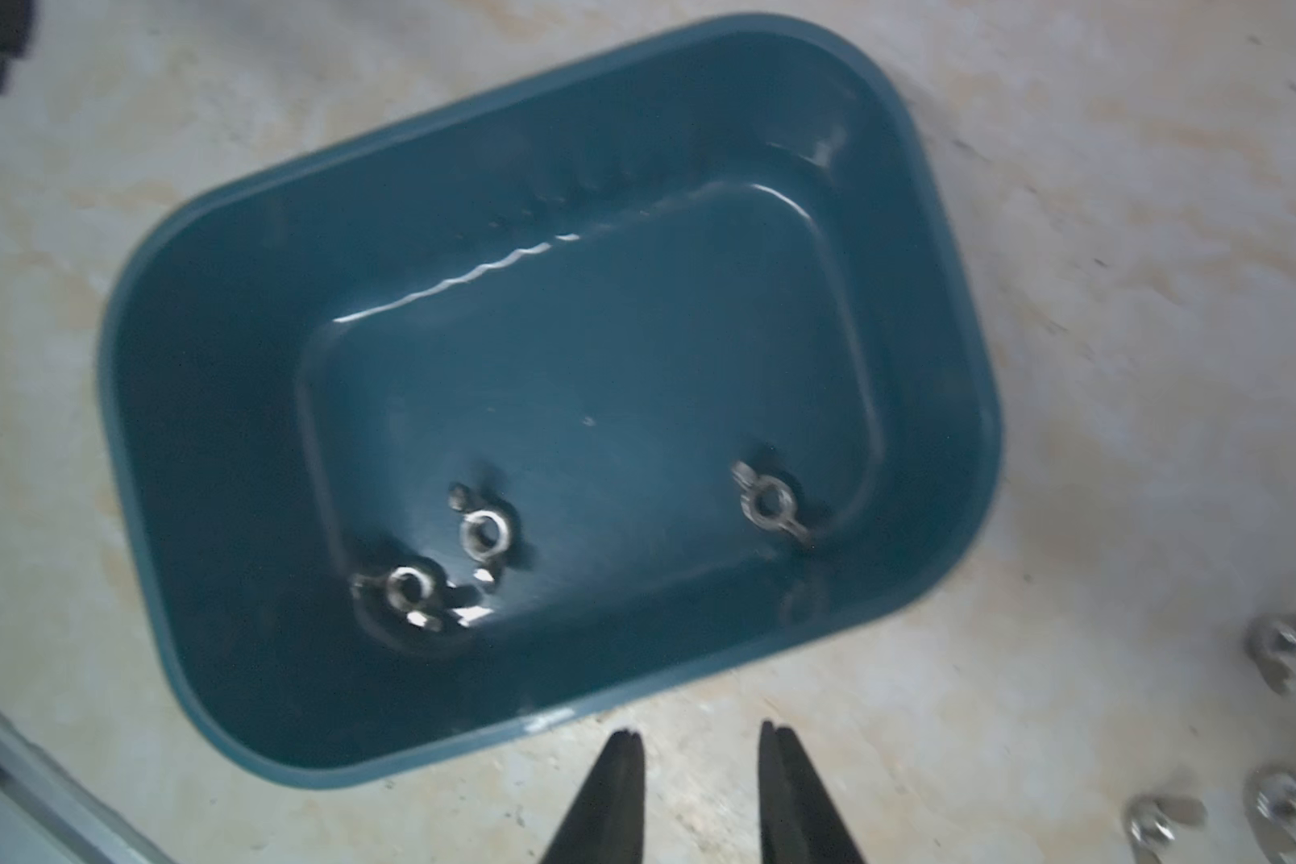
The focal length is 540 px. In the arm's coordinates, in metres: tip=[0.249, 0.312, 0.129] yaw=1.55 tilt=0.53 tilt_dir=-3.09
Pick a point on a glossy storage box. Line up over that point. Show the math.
Glossy storage box: pixel (614, 280)
Where the gripper would land: (732, 633)
Gap right in the picture ≈ -0.046 m
Gap up in the picture ≈ 0.109 m
Picture right, in the arm's axes = (cos(yaw), sin(yaw)) = (cos(1.55), sin(1.55)) = (0.021, 1.000)
Picture up, in the arm's axes = (-sin(yaw), cos(yaw)) = (-1.000, 0.021)
Move = gap right × picture right + gap up × picture up = -0.046 × (0.021, 1.000) + 0.109 × (-1.000, 0.021) = (-0.110, -0.044) m
New position = tip + move = (0.249, 0.312) + (-0.110, -0.044) = (0.139, 0.268) m
Distance to move = √((-0.110)² + (-0.044)²) = 0.118 m
Already lined up (within 0.02 m)? 0.118 ≥ 0.02, so no
